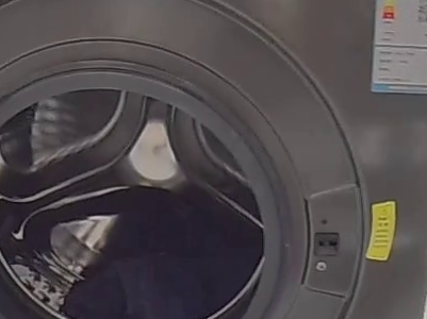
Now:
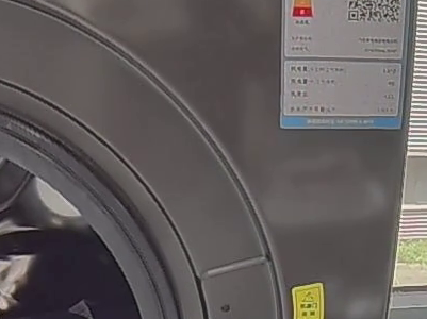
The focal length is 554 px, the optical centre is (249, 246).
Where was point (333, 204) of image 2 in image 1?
[402, 152]
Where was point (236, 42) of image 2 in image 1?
[344, 34]
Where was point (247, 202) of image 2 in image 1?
[345, 143]
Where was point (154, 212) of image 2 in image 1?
[279, 150]
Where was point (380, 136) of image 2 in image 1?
out of view
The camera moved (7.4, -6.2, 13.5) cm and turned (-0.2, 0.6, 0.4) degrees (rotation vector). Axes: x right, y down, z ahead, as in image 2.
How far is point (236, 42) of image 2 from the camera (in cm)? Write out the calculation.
Same point in image 1: (344, 34)
Lens distortion: too large to triangulate
Depth ≈ 26.8 cm
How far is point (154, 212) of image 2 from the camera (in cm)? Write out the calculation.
Same point in image 1: (279, 150)
Lens distortion: small
Corrected for the turn = (279, 150) rotated by (0.2, -0.6, -0.4) degrees = (273, 148)
Parallax in x = 273 − 154 = 119 px
Pixels from centre = 273 − 249 = 24 px
Depth = (focal length × move right − pixels from centre × move ahead) / parallax = (554 × 7.4 − 24 × 13.5) / 119 = (4099.6 − 324) / 119 = 3775.6 / 119 = 31.7 cm
